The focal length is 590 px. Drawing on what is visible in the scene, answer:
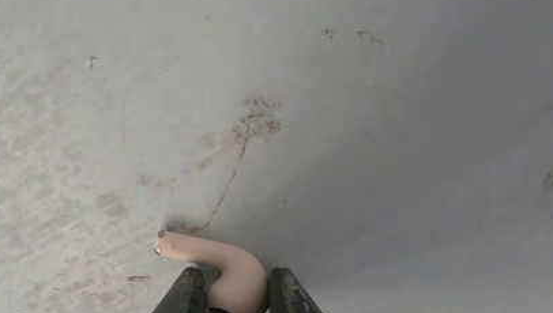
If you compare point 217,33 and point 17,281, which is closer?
point 217,33

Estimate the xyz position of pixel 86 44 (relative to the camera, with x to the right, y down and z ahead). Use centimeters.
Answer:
(-4.1, -2.4, 12.6)

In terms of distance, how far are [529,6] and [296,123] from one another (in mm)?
53

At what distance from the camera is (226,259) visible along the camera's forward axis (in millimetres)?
143

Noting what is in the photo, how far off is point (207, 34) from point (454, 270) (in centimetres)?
8.4

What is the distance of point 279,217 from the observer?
5.59 inches

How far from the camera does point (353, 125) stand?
0.135 metres

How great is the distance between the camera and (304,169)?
0.453 ft

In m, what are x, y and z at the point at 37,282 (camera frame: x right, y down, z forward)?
(-0.062, 0.033, 0.147)

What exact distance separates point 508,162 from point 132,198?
88mm

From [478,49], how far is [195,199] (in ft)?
0.233

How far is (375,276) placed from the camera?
14.9 centimetres

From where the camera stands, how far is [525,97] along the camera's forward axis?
0.134 metres

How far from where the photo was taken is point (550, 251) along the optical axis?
5.83 inches

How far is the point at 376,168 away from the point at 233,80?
39 mm

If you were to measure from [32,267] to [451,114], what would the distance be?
0.109m

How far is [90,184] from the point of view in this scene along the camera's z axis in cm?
13.7

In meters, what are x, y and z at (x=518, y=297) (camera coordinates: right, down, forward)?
(0.062, 0.037, 0.153)

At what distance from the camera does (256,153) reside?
136 mm
